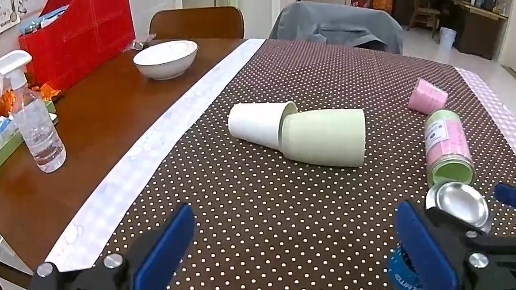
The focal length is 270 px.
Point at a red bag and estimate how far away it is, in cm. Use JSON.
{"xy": [96, 28], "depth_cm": 64.7}
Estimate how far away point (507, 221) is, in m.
0.279
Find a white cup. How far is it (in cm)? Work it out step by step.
Pixel: (251, 122)
Opposite edges: (254, 142), (266, 102)
Apparent size = sqrt((266 - 254)^2 + (142 - 102)^2) = 42 px
Actual size ≈ 5.8 cm
Distance = focal length * actual size / apparent size = 270 * 5.8 / 42 = 37.3 cm
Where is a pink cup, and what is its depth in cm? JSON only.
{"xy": [428, 98], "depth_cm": 46.5}
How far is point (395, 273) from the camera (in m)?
0.231
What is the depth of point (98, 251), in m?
0.234
